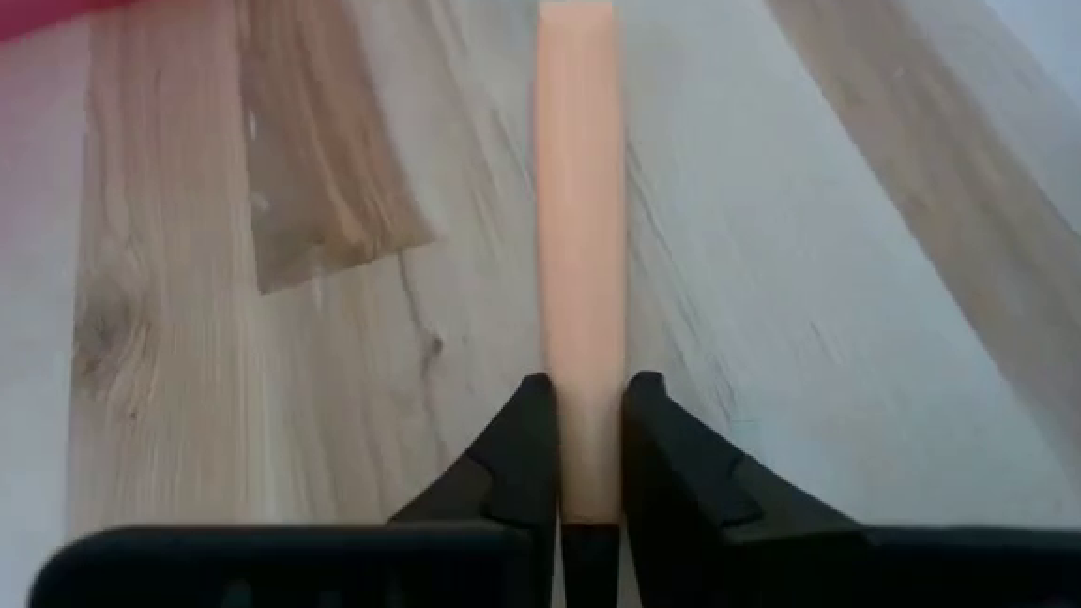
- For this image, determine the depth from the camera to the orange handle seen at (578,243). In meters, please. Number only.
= 0.106
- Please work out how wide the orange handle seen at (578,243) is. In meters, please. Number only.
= 0.015
